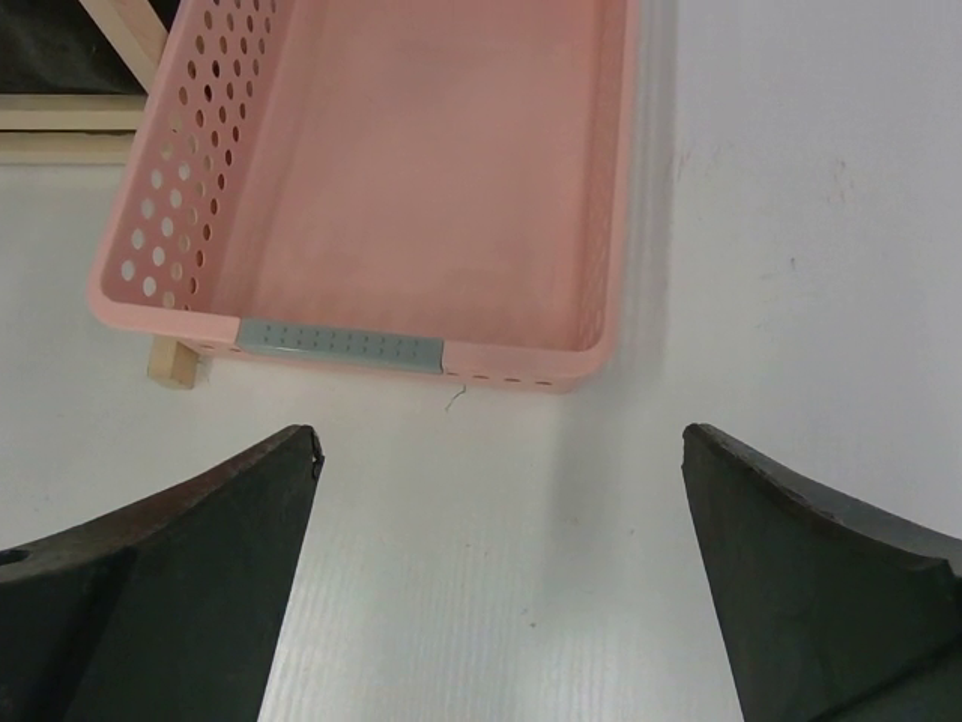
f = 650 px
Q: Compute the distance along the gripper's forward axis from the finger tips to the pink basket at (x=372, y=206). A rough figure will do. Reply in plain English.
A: The fingertips would draw even with the pink basket at (x=372, y=206) after a forward move of 8 inches.
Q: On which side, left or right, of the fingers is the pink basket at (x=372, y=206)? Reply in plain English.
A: Relative to the gripper, the pink basket at (x=372, y=206) is on the left.
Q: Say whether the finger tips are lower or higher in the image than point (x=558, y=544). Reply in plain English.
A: In the image, the finger tips appear higher than point (x=558, y=544).
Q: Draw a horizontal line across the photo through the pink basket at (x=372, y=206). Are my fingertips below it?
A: Yes.
